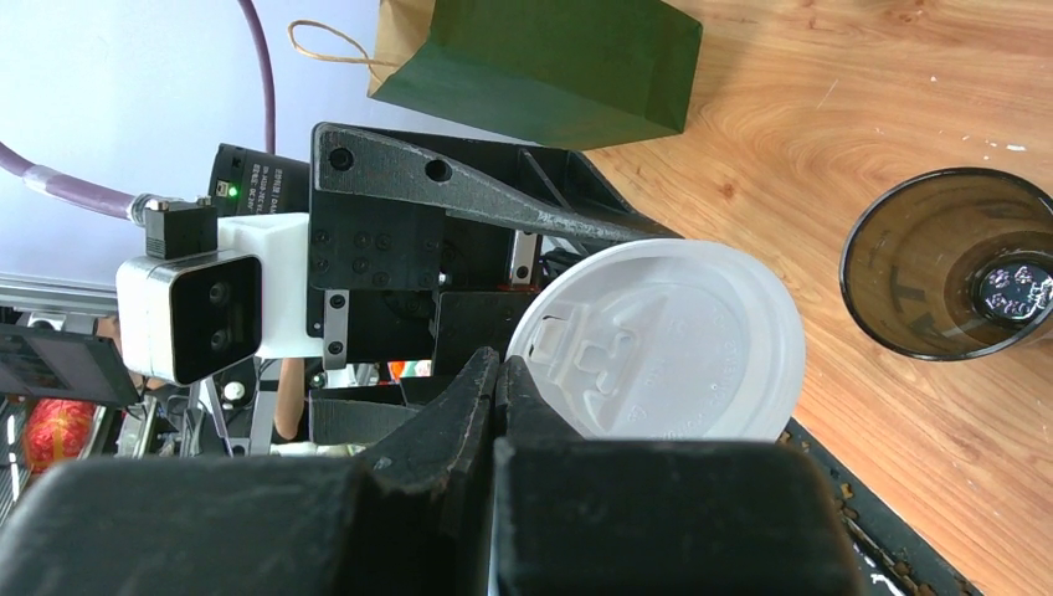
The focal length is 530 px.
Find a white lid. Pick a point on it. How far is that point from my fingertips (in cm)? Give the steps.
Where the fingertips would meet: at (499, 359), depth ≈ 14.9 cm
White lid: at (659, 335), depth ≈ 15.9 cm
Forward = object depth − fingertip depth = 15.9 − 14.9 = 1.0 cm
Right of the fingertips ≈ 4.7 cm
Down from the fingertips ≈ -0.6 cm
Straight-line distance = √(forward² + right² + down²) = √(1.0² + 4.7² + (-0.6)²) = 4.8 cm
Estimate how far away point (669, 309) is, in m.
0.157
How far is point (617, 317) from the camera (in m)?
0.156
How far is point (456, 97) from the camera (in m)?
0.523
